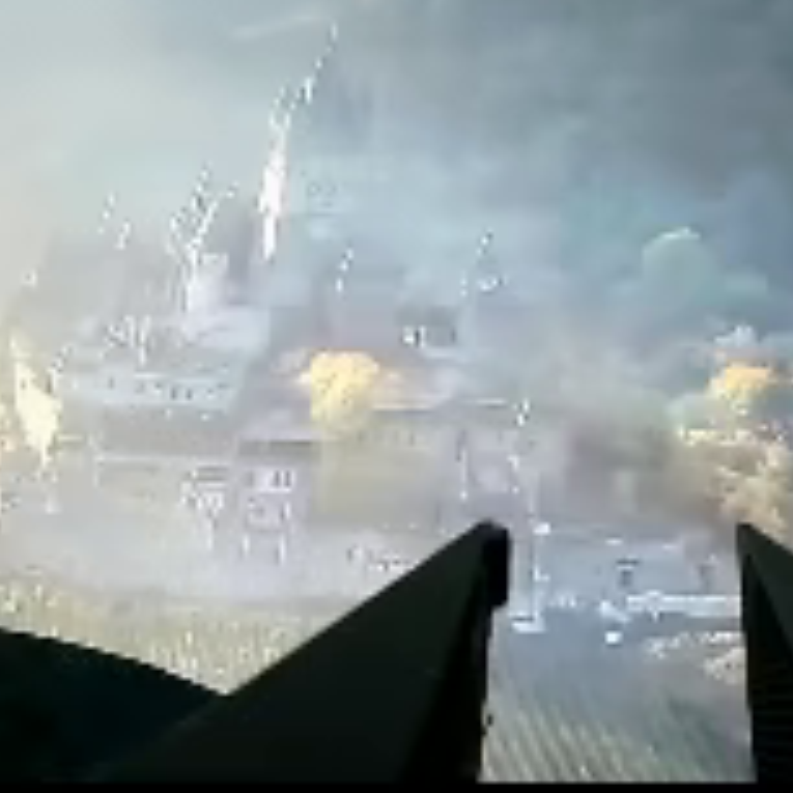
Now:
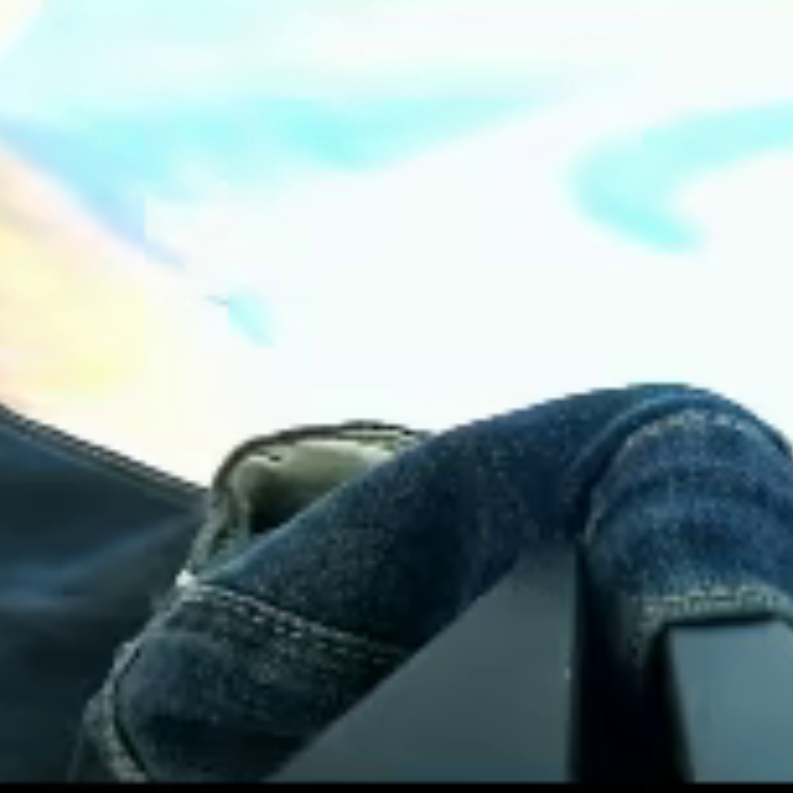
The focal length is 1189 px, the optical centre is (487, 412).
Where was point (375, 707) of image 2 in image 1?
on the gripper
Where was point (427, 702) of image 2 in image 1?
on the gripper
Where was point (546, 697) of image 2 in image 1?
on the gripper
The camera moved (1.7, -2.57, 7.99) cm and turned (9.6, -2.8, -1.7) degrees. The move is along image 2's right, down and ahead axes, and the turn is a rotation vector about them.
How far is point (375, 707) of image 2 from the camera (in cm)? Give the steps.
Same point in image 1: it moves with the camera, so can't triangulate
Estimated depth ≈ 11.1 cm
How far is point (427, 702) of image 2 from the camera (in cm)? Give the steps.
Same point in image 1: it moves with the camera, so can't triangulate
Estimated depth ≈ 11.1 cm
